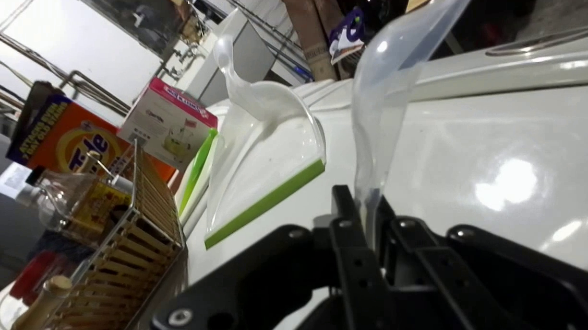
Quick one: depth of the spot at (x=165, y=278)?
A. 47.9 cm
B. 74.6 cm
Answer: A. 47.9 cm
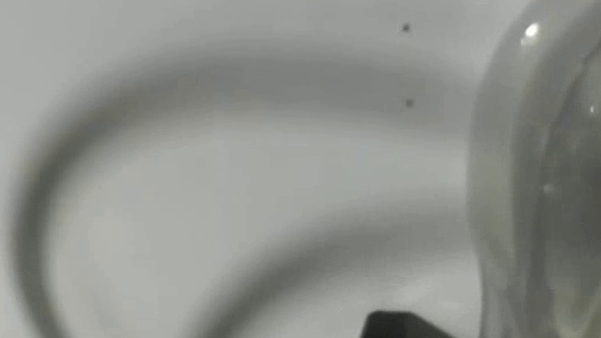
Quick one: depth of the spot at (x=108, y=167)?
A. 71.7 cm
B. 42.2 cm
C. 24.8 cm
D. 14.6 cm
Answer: D. 14.6 cm
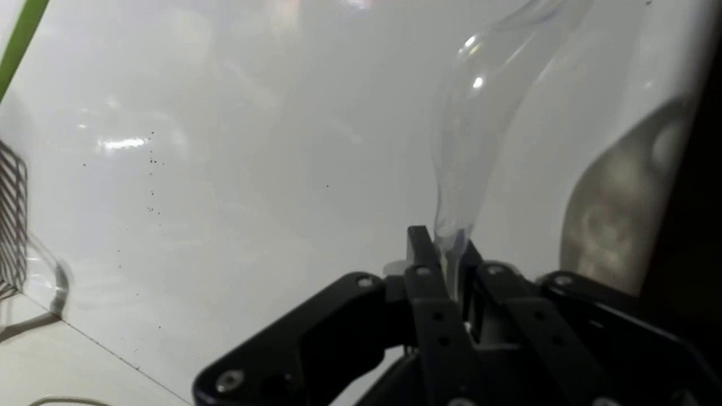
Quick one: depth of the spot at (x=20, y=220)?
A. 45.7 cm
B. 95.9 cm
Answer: A. 45.7 cm
